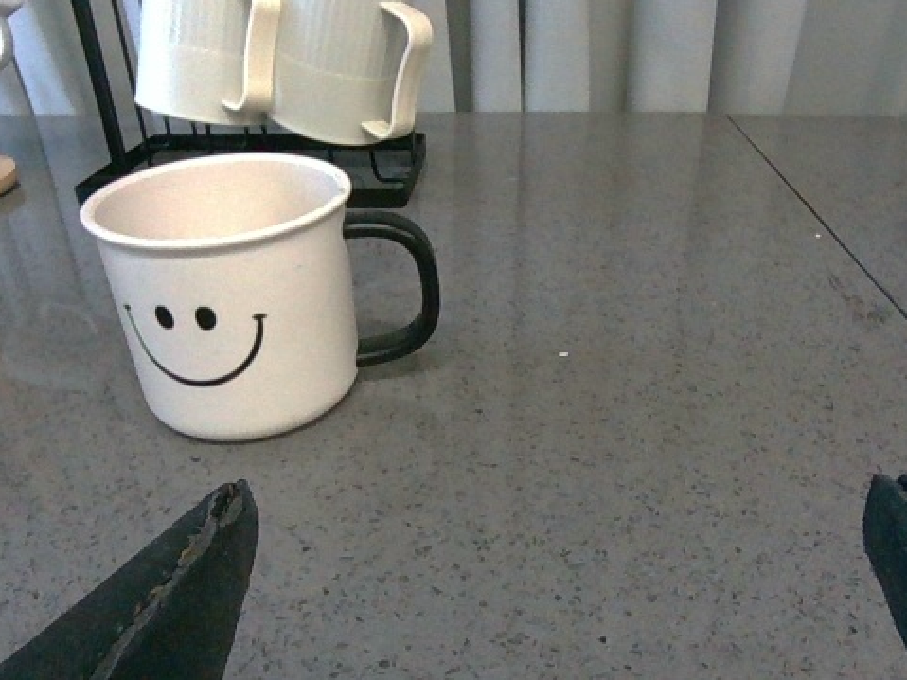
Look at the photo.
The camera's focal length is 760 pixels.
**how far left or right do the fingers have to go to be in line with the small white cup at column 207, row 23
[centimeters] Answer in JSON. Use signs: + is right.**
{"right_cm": -16.5}

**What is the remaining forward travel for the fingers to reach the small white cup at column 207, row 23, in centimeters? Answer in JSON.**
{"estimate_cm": 38.7}

